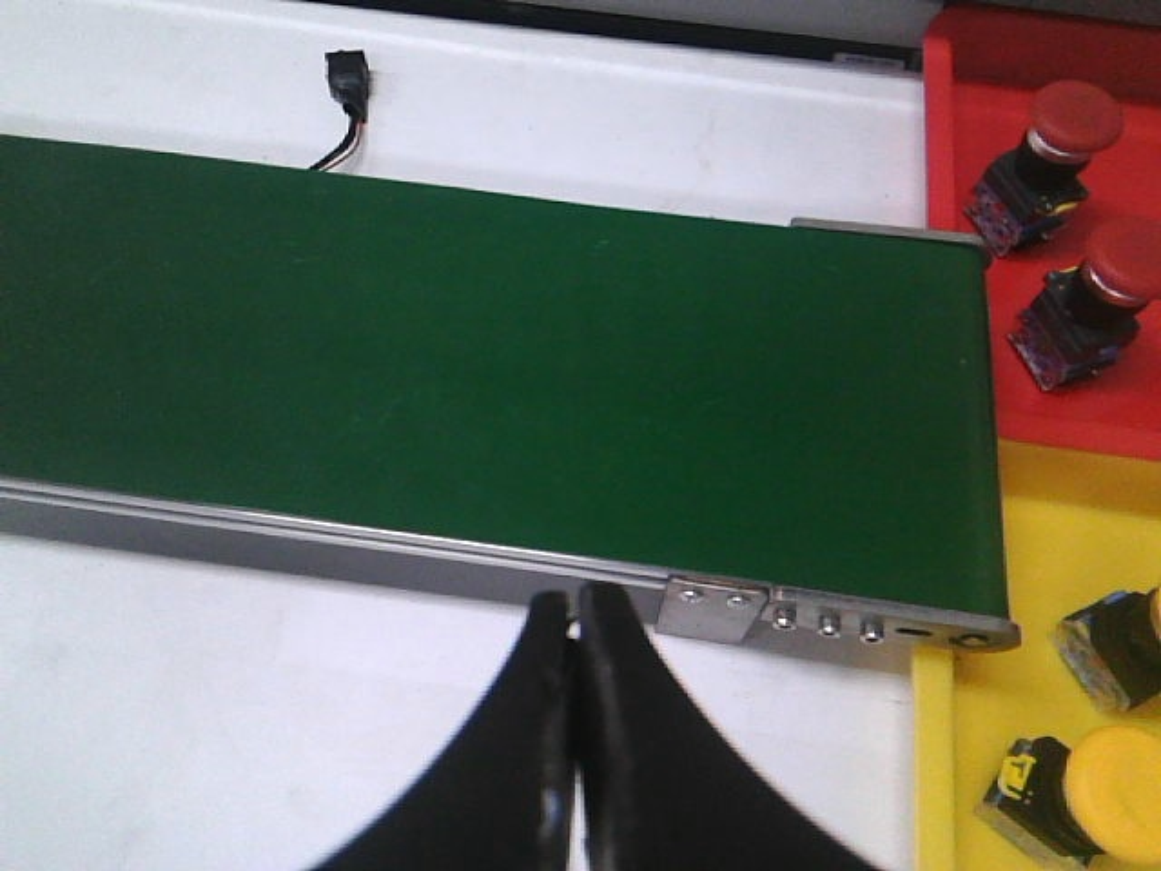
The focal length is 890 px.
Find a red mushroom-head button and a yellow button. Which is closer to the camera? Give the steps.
Red mushroom-head button: pixel (1078, 118), depth: about 37.0 cm
Yellow button: pixel (1114, 766), depth: about 25.9 cm
Comparison: 25.9 < 37.0
Closer: yellow button
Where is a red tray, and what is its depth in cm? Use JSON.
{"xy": [989, 58], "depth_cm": 47.0}
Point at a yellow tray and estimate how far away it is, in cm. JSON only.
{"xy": [1082, 512], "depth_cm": 37.3}
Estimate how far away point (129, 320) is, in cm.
33.8
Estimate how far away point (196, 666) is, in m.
0.35
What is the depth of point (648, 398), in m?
0.32
